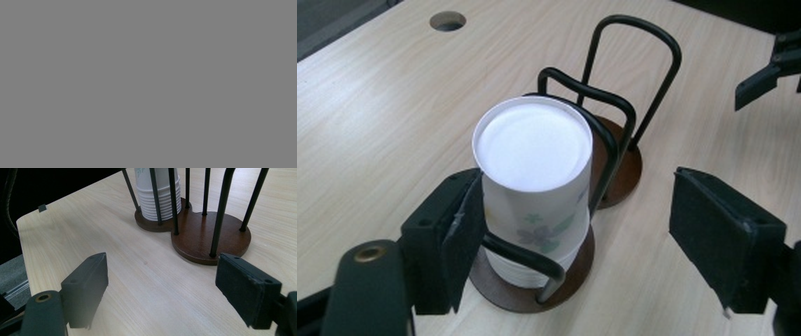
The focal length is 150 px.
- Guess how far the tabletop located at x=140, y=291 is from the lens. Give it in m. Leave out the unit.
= 0.187
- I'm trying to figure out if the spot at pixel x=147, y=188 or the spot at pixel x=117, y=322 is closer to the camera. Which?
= spot at pixel x=117, y=322
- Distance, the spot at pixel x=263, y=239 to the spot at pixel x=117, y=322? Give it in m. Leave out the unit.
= 0.215
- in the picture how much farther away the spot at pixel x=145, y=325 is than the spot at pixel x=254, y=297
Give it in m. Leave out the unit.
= 0.092
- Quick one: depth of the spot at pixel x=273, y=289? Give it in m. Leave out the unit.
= 0.061
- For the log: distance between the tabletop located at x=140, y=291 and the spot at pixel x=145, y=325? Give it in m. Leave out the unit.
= 0.041
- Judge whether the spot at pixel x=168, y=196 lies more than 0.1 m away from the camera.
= Yes
